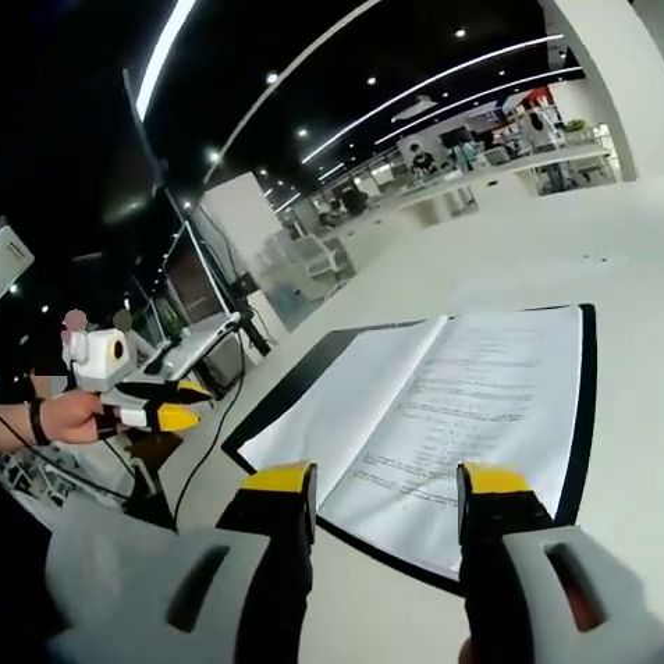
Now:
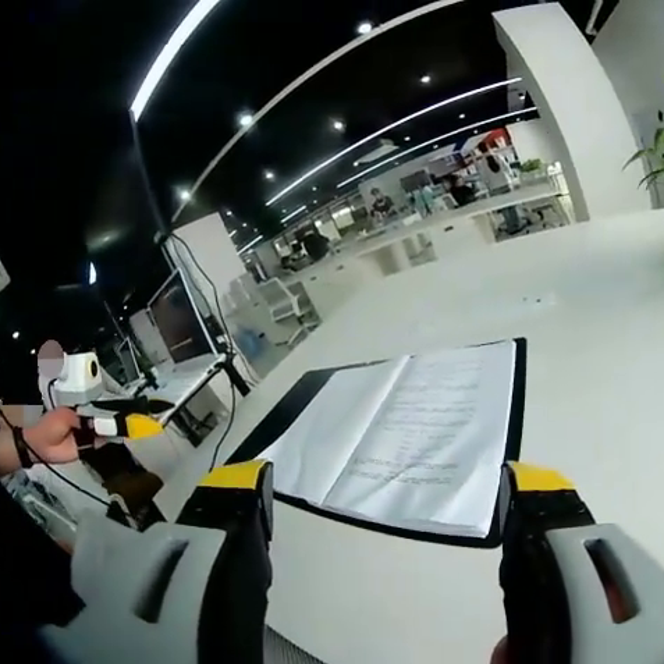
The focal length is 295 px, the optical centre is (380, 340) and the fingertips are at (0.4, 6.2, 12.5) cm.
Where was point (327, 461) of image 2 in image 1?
[332, 452]
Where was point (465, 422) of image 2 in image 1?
[517, 414]
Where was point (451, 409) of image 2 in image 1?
[499, 396]
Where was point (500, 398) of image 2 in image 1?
[565, 379]
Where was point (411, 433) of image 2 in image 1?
[441, 426]
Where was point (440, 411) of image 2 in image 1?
[483, 397]
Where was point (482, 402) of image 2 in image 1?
[540, 386]
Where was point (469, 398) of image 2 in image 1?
[524, 380]
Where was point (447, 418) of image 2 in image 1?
[492, 407]
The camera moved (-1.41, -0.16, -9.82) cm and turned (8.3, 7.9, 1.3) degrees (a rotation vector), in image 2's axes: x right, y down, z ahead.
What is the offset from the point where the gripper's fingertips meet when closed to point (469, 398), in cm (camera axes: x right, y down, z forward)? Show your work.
Match in image 1: (524, 380)
Lens distortion: noticeable, but triangulation still works here
Corrected for the turn = (524, 380) rotated by (-8.3, -7.9, -1.3) degrees = (481, 418)
Shift in y = 418 - 398 = 20 px
Pixels from centre = 418 - 340 = 78 px
Depth = (focal length · move down - pixels from centre · move ahead) / shift = (295 · (-0.16) - 78 · (-9.82)) / 20 = (-47.2 - (-765.96)) / 20 = 718.76 / 20 = 35.9 cm
Right of the camera ≈ 11.5 cm
Down from the camera ≈ 7.5 cm
Offset = (right, down, depth) - fingertips = (11.5, 7.5, 35.9) - (0.4, 6.2, 12.5) = (11.1, 1.3, 23.4) cm
Between the fingers? no
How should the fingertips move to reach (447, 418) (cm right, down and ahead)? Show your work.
Match in image 1: (492, 407)
Lens distortion: small
Corrected for the turn = (492, 407) rotated by (-8.3, -7.9, -1.3) degrees = (453, 448)
Shift in y = 448 - 418 = 30 px
Pixels from centre = 448 - 340 = 108 px
Depth = (focal length · move down - pixels from centre · move ahead) / shift = (295 · (-0.16) - 108 · (-9.82)) / 30 = (-47.2 - (-1060.56)) / 30 = 1013.36 / 30 = 33.8 cm
Right of the camera ≈ 8.0 cm
Down from the camera ≈ 9.3 cm
Offset = (right, down, depth) - fingertips = (8.0, 9.3, 33.8) - (0.4, 6.2, 12.5) = (7.6, 3.1, 21.3) cm
Between the fingers? no
